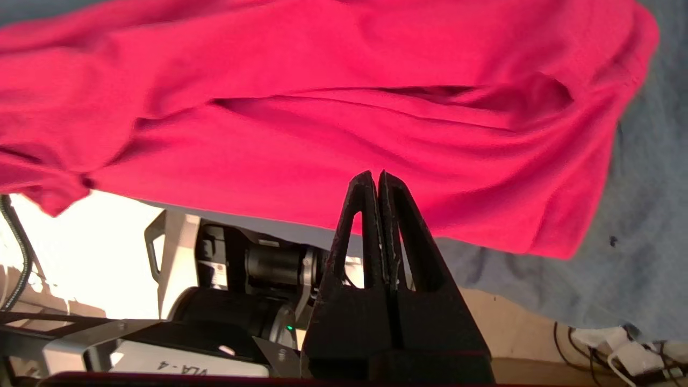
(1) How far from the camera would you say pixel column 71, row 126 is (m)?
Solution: 0.242
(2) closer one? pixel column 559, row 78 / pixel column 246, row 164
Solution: pixel column 559, row 78
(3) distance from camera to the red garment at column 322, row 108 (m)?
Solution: 0.239
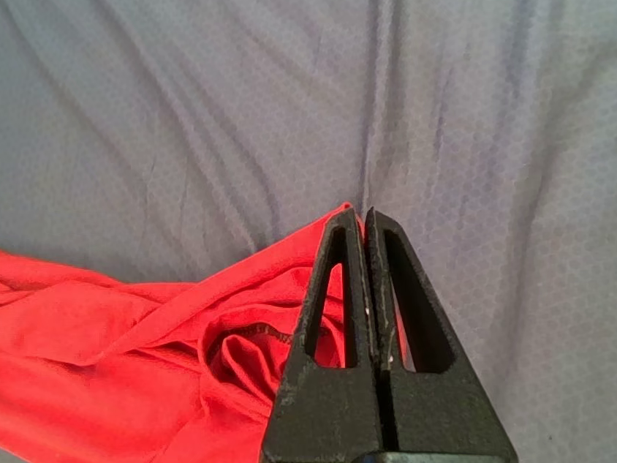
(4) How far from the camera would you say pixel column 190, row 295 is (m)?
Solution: 0.321
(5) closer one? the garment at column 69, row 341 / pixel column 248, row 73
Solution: garment at column 69, row 341
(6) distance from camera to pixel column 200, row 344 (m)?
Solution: 0.291
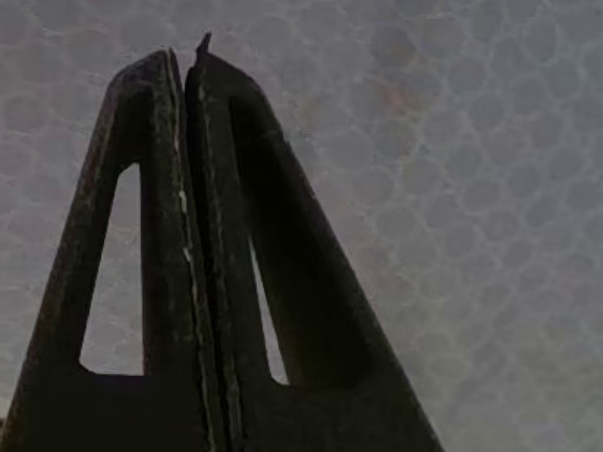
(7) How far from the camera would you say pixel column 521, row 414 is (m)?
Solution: 0.179
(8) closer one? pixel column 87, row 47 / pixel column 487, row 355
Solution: pixel column 87, row 47
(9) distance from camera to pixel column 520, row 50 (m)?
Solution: 0.140
